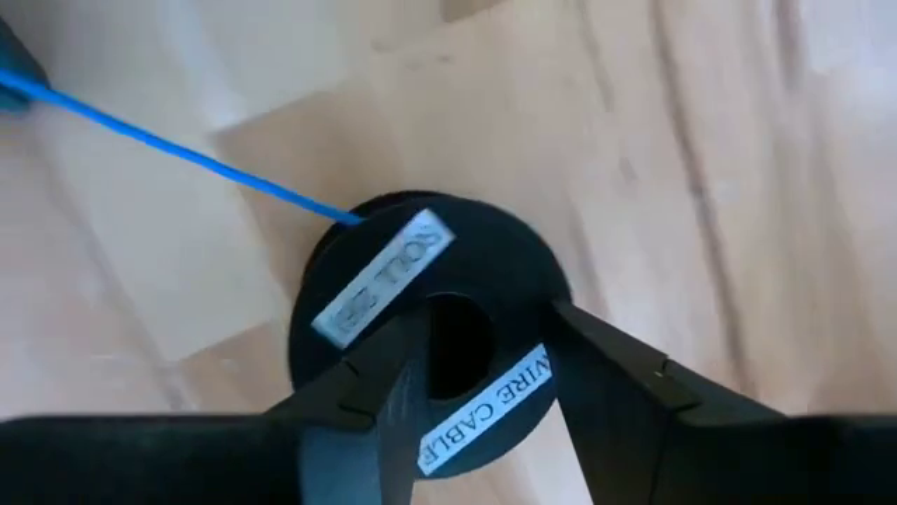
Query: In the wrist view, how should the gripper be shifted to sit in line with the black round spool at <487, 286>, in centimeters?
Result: 0.2 left, then 1.2 up
